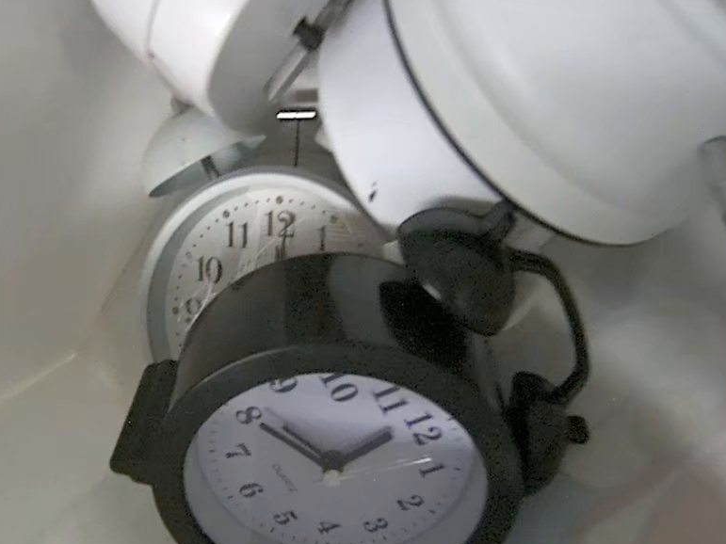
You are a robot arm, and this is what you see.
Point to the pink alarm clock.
not in this picture

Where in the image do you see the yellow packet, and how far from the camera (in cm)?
not visible

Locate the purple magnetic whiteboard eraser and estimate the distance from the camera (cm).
purple magnetic whiteboard eraser not visible

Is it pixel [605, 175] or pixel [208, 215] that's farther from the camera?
pixel [208, 215]

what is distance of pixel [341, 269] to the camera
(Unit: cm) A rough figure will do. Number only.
19

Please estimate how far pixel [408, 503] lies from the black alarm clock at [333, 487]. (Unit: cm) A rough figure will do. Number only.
2

